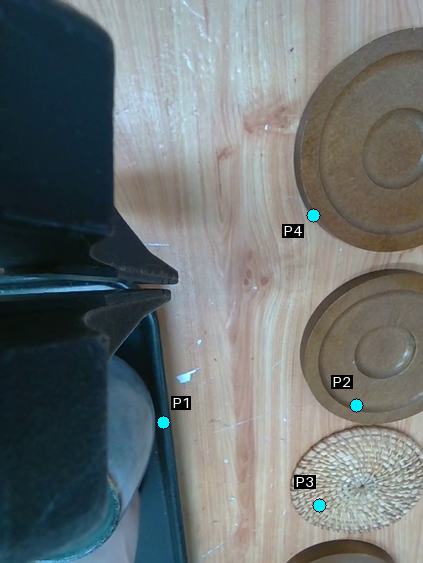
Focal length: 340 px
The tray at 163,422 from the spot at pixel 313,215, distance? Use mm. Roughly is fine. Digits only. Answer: 155
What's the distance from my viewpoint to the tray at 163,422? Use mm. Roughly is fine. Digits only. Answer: 216
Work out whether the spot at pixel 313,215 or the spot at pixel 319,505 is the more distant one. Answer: spot at pixel 319,505
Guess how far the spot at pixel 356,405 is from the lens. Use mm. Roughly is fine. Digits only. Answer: 235
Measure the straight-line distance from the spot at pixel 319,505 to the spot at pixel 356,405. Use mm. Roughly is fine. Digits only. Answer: 99
